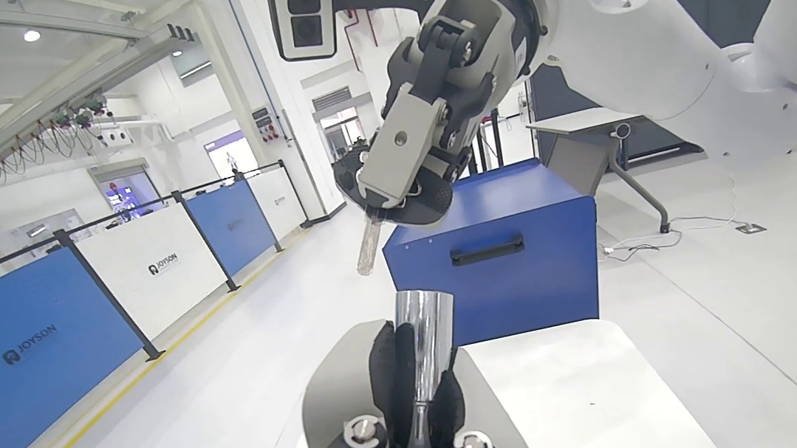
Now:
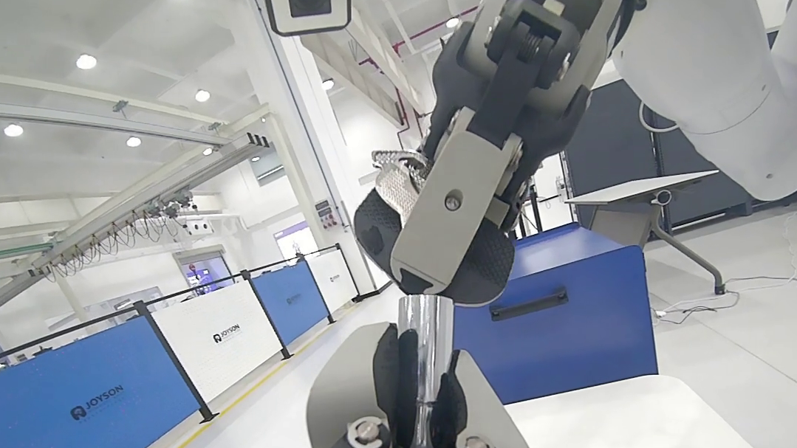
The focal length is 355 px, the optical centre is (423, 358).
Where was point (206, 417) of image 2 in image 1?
[152, 355]
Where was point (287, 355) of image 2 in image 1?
[233, 287]
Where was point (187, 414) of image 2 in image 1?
[131, 352]
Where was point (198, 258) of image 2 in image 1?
[117, 174]
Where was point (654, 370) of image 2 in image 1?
[595, 314]
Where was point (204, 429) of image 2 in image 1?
[152, 368]
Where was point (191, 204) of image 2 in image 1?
[105, 111]
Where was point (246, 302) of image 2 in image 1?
[181, 228]
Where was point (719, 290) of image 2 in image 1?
[663, 229]
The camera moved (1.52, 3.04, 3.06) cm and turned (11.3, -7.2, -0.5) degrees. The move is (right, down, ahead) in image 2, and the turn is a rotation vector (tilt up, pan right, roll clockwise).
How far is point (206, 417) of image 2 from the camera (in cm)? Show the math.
In image 1: (152, 355)
Lens distortion: too large to triangulate
Estimated depth ≈ 330.3 cm
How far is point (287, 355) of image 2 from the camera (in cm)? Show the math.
In image 1: (233, 287)
Lens distortion: small
With the camera's turn undone = (233, 287) rotated by (-11.3, 7.2, 0.5) degrees = (290, 359)
Shift in y = 359 − 355 = 4 px, too small to triangulate
Estimated depth ≈ 461.4 cm
